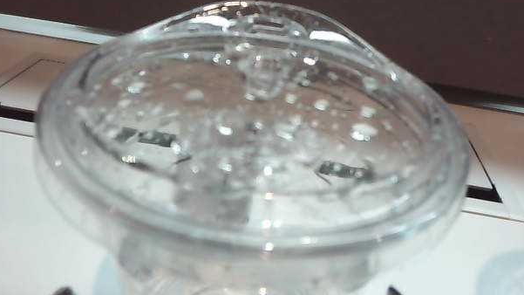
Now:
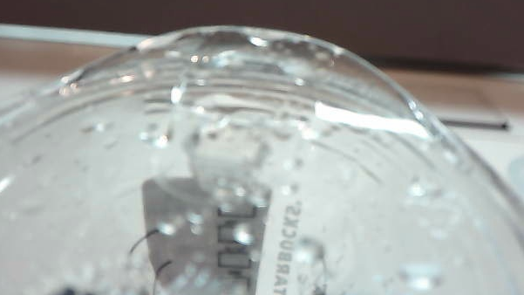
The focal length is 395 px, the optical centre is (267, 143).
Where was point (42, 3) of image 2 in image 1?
out of view
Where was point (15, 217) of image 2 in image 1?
out of view
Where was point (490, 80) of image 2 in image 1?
[494, 111]
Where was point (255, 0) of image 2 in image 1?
out of view
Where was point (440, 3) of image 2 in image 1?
[429, 0]
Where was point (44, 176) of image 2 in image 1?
out of view
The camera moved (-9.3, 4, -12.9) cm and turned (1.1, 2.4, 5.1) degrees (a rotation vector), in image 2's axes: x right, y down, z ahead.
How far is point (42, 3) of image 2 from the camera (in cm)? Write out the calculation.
In image 1: out of view, so can't triangulate
Depth by eye ~ 47.8 cm
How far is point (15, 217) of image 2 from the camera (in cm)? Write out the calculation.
In image 1: out of view, so can't triangulate
Depth by eye ~ 29.0 cm
